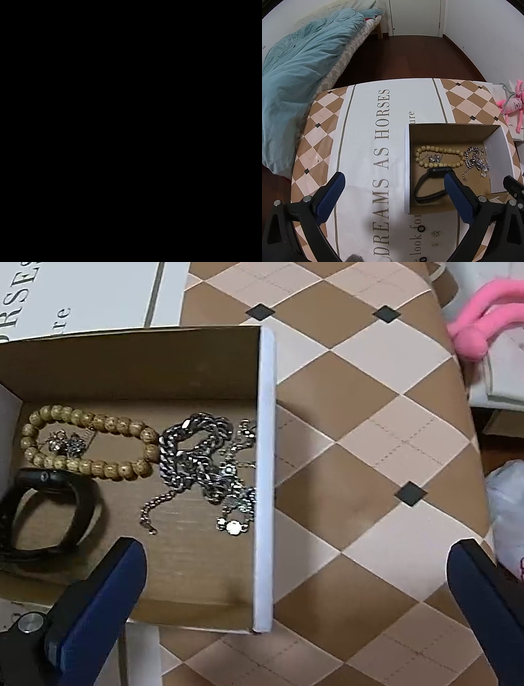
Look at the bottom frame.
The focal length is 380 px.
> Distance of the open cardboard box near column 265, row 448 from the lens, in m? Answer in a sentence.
It's roughly 0.133m from the lens.
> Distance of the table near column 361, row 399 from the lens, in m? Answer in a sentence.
It's roughly 0.210m from the lens.
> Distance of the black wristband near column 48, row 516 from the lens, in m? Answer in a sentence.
It's roughly 0.201m from the lens.
